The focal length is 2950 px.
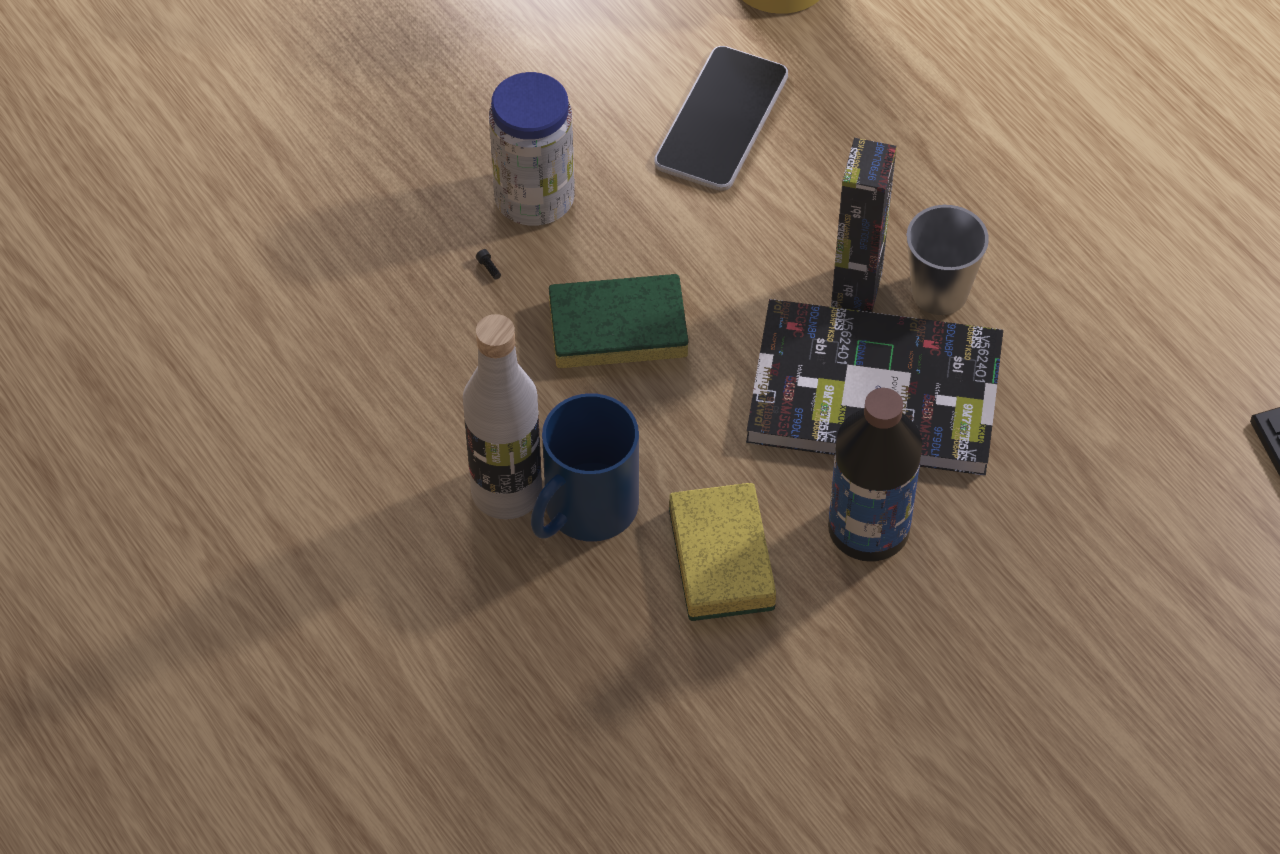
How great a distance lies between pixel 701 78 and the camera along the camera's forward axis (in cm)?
271.5

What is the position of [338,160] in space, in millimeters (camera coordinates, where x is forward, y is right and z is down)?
(2673, -273, -242)

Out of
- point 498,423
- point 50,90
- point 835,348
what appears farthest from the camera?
point 50,90

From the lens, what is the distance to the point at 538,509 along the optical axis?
2375mm

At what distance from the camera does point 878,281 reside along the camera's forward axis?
101.37 inches

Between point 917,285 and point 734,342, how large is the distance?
16.6cm

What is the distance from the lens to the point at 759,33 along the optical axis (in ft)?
9.042

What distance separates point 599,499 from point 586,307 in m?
0.226

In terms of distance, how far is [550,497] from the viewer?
237.4 cm

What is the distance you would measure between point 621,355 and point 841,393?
0.632 ft

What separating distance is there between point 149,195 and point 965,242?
731mm

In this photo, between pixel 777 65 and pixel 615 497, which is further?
pixel 777 65

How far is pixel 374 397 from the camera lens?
8.300 feet

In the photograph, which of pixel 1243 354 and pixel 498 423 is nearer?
pixel 498 423

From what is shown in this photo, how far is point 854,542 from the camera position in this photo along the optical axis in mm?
2420

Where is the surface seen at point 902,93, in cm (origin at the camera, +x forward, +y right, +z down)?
(271.6, 24.2, -30.7)

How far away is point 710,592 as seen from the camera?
2.392m

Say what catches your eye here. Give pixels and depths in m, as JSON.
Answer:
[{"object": "mug", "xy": [588, 447], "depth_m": 2.468}, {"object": "box", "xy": [863, 224], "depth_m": 2.472}]
